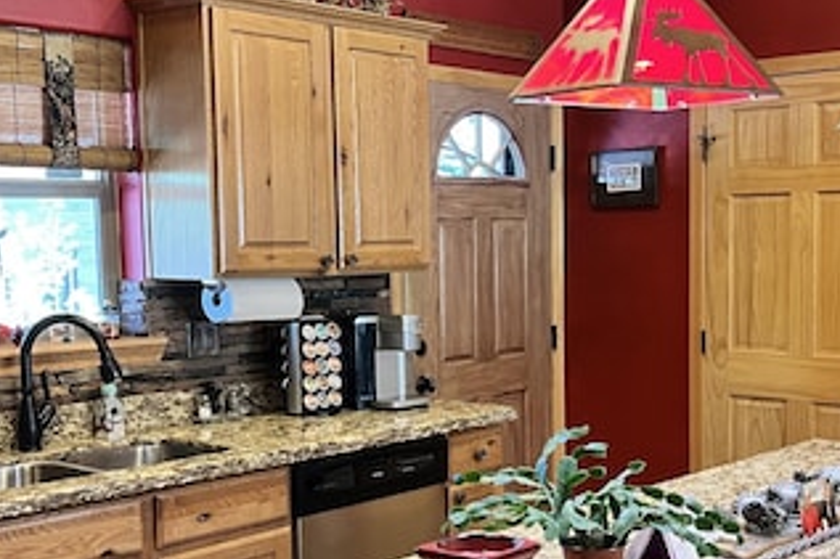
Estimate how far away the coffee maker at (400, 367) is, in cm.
451.6
